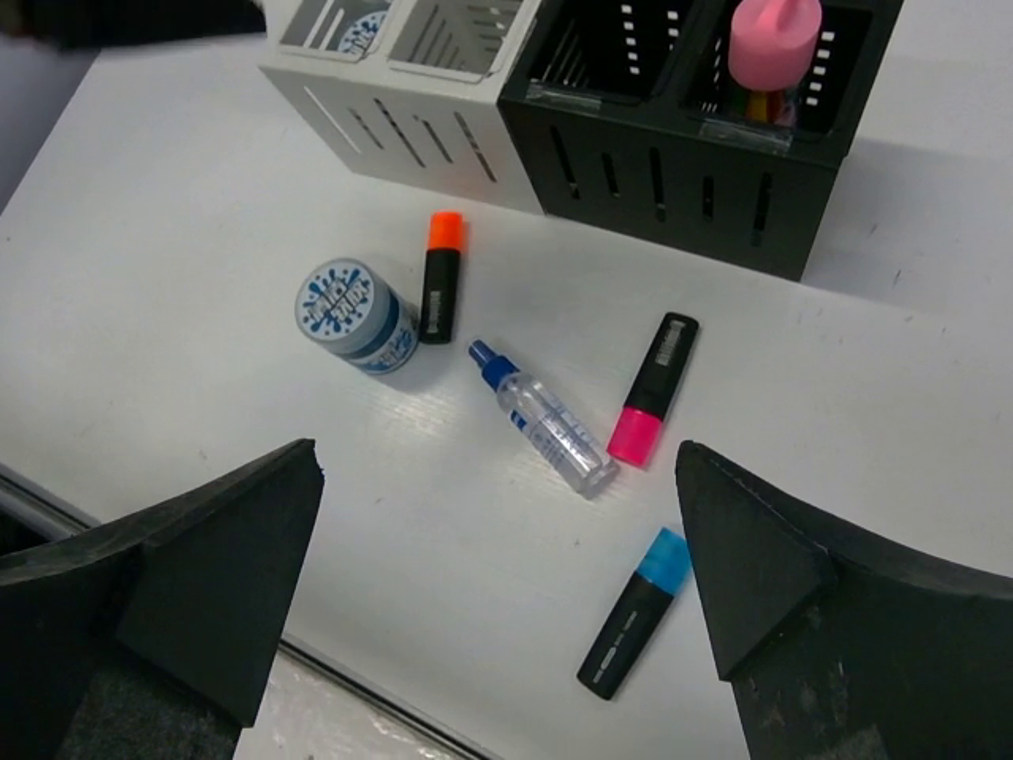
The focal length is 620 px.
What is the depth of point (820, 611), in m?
0.08
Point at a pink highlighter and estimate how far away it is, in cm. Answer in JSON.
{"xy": [652, 388], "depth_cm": 39.8}
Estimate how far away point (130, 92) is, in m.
0.66
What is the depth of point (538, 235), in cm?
47.1
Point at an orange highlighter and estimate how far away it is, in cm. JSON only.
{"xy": [442, 273], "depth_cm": 46.7}
